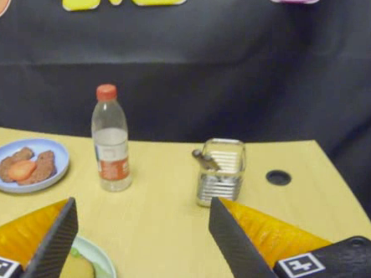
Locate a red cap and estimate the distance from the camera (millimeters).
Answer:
(107, 94), 422 millimeters

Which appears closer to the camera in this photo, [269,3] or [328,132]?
[269,3]

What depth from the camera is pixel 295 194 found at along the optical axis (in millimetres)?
499

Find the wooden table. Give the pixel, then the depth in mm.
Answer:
[154,230], 438 mm

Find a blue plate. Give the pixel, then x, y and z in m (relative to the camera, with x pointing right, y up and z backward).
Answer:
[26,166], at (-0.342, -0.086, -0.522)

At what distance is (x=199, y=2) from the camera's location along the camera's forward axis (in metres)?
0.634

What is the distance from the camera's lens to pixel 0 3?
23.61 inches

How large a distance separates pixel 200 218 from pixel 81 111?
547 millimetres

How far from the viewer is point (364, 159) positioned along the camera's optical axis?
0.833 metres

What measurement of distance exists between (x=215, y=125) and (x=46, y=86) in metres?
0.550

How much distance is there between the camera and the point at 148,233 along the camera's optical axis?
0.431m

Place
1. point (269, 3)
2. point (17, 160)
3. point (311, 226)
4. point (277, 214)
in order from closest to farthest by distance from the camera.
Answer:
point (311, 226) < point (277, 214) < point (17, 160) < point (269, 3)

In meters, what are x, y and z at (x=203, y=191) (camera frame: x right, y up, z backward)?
(0.034, -0.112, -0.483)

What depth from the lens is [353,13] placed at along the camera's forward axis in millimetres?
611

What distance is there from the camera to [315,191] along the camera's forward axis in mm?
495

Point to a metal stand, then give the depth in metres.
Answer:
(220, 171), 0.438 metres

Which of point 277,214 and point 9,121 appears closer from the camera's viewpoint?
point 277,214

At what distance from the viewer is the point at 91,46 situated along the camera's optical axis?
698 mm

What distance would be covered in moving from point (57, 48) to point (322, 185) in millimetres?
815

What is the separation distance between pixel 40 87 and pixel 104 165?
46.7 centimetres

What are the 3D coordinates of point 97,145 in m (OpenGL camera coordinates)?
(-0.155, -0.017, -0.466)
